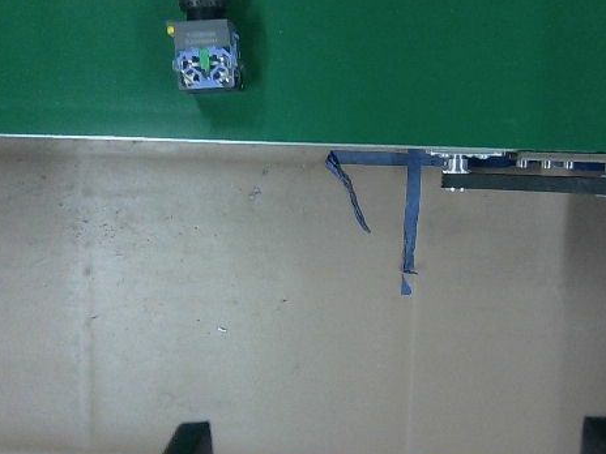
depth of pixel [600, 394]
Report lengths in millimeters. 450
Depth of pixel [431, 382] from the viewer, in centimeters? 46.2
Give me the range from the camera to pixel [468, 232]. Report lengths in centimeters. 44.5
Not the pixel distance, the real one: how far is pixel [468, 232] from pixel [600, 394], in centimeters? 16.1
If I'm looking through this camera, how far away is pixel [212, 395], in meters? 0.481
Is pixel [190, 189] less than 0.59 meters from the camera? Yes
